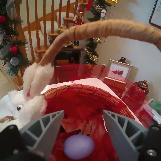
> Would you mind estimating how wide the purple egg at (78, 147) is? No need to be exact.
5 centimeters
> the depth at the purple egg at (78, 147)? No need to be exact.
14 centimeters
